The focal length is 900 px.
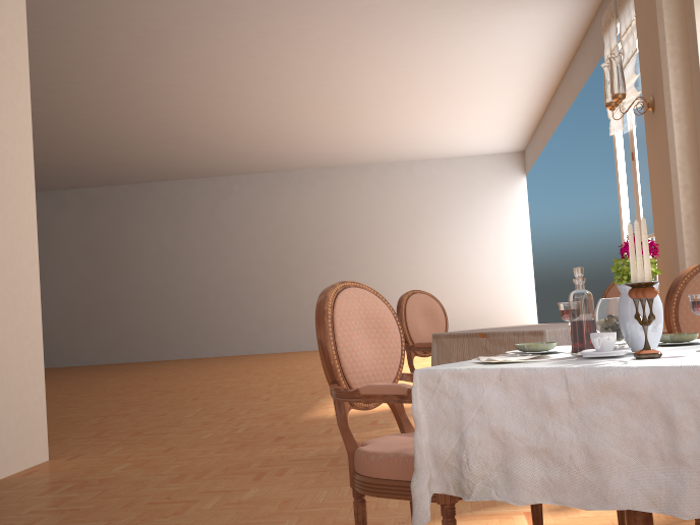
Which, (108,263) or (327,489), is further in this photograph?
(108,263)

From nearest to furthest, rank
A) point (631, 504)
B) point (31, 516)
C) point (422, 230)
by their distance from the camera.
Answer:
1. point (631, 504)
2. point (31, 516)
3. point (422, 230)

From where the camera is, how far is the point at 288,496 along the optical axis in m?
4.17

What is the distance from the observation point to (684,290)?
309 cm

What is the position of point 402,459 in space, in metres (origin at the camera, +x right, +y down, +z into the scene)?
(0.14, 0.54, 2.47)

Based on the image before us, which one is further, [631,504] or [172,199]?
[172,199]

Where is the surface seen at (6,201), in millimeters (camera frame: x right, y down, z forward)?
(-2110, -372, 5567)

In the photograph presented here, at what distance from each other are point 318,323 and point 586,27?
29.6 feet

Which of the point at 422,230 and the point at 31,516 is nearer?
the point at 31,516

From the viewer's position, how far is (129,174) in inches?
751

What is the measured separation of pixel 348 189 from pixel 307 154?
2071mm

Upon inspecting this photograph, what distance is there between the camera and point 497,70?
1250cm

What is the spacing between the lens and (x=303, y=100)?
13469 mm

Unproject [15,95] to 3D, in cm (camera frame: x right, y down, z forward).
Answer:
(-214, -107, 580)

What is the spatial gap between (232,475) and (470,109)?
11.0 meters

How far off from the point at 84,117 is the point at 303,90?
3.44m

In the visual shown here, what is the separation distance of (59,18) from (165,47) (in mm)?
1454

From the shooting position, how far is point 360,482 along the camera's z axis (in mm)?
2582

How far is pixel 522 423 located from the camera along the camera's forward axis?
6.73ft

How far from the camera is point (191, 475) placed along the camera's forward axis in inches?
193

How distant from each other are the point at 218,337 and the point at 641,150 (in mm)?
13456

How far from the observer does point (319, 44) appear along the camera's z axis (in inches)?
422

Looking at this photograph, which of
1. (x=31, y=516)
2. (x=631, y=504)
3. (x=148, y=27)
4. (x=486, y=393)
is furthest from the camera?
(x=148, y=27)
